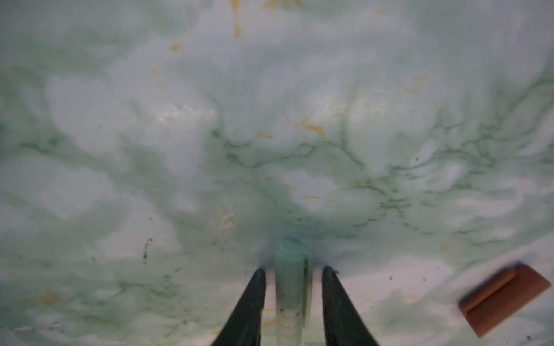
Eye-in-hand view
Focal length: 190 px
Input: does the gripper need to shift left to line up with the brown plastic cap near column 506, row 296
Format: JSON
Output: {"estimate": false}
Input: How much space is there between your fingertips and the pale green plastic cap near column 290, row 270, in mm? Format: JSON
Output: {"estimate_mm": 12}
